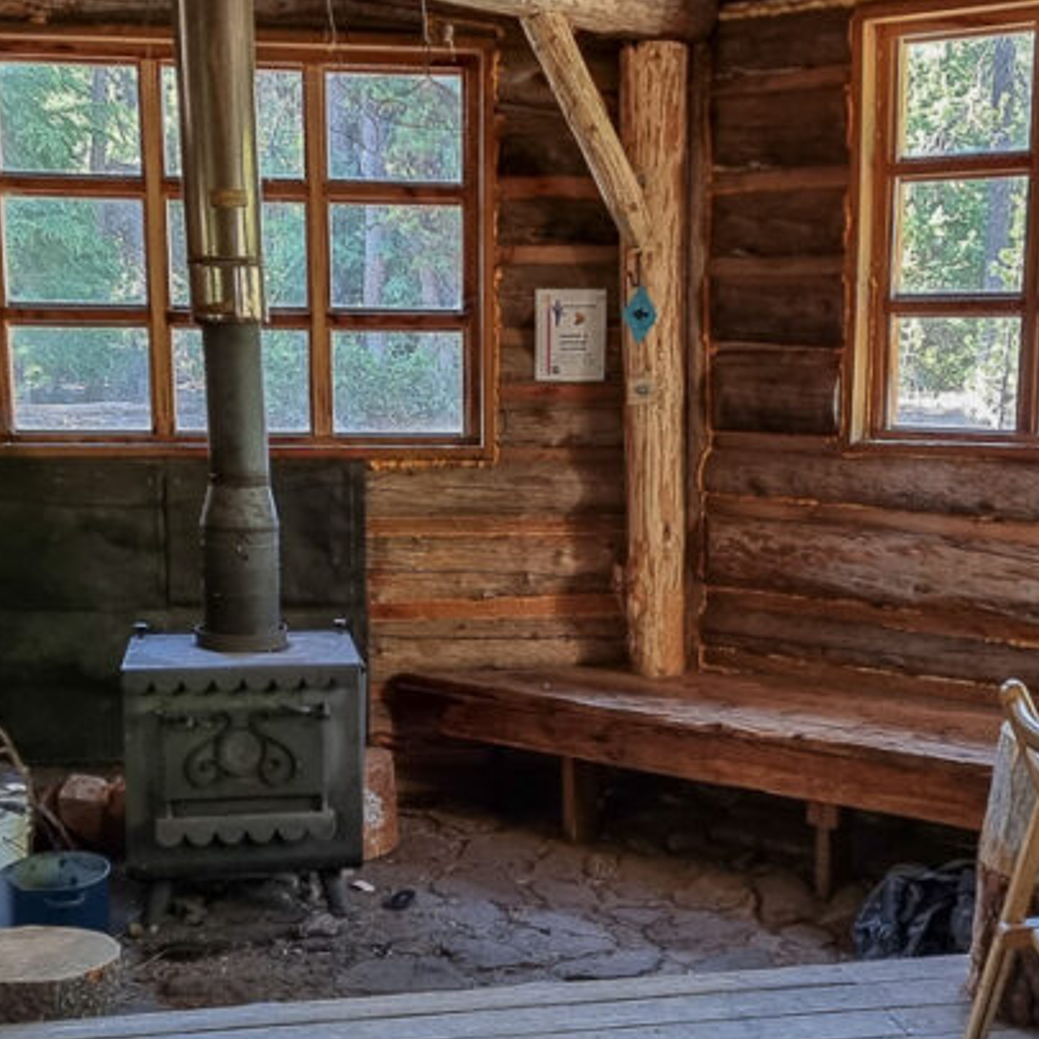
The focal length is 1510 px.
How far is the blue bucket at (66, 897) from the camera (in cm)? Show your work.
Edges: (8, 890), (111, 890)
Real span ≈ 33.1 cm
Span in the image = 111 - 8 = 103 px
Distance = focal length × real span / span in the image = 1510 × 33.1 / 103 = 485.3 cm
